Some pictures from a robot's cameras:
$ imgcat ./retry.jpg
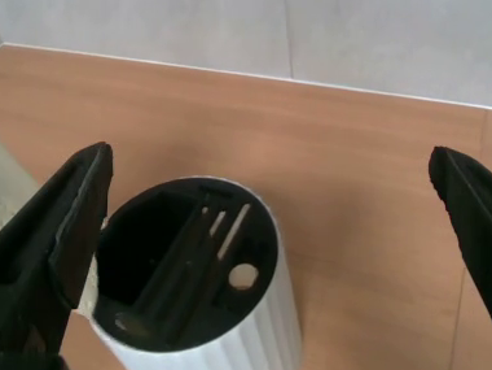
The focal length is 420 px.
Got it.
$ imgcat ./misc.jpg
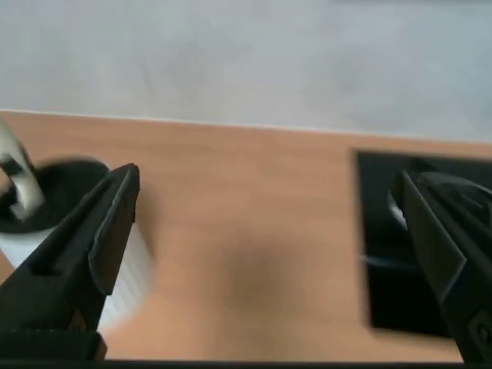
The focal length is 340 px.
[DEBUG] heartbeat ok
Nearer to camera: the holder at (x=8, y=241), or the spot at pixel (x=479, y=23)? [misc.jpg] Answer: The holder at (x=8, y=241)
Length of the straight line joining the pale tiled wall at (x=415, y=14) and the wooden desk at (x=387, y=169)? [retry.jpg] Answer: 0.221 meters
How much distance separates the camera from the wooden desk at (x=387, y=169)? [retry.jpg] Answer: 0.612 meters
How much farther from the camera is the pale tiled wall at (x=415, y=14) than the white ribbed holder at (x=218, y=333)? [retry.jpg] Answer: 0.310 meters
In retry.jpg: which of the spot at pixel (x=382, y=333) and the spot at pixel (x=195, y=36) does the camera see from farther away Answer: The spot at pixel (x=195, y=36)
